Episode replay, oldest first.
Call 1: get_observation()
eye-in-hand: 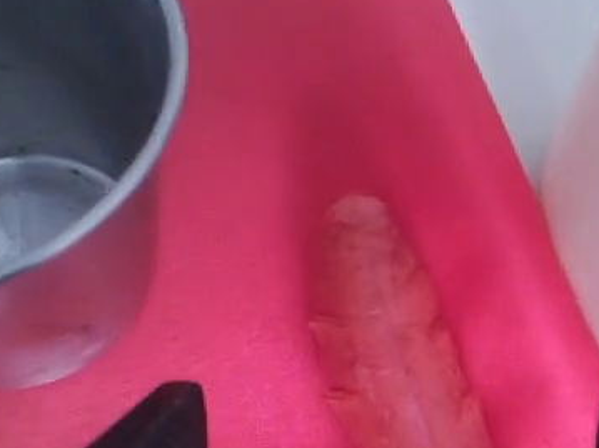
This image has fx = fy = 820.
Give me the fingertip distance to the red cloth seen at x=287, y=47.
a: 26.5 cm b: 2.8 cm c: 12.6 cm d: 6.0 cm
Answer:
c
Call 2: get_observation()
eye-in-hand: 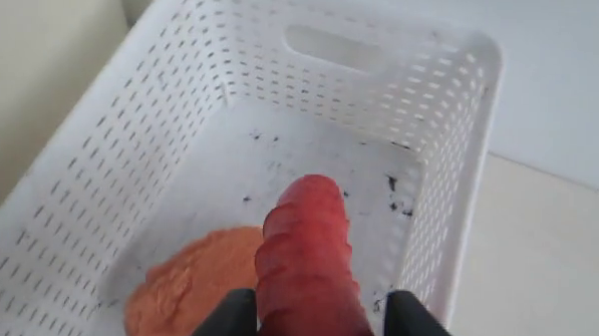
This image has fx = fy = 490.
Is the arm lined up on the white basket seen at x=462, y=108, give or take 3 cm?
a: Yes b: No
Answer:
b
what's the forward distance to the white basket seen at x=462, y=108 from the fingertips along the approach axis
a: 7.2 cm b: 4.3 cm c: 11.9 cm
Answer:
c
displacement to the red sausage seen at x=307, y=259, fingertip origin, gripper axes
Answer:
0.4 cm to the left, 1.8 cm up, 0.2 cm forward
